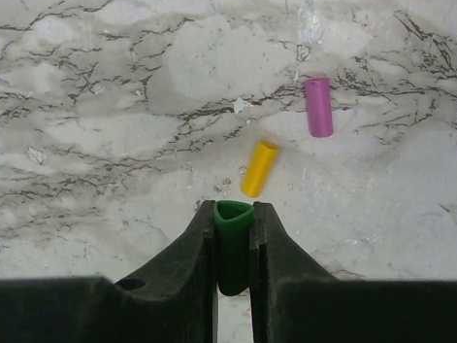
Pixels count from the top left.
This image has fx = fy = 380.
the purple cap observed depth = 19.5cm
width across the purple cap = 1.3cm
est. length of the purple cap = 3.0cm
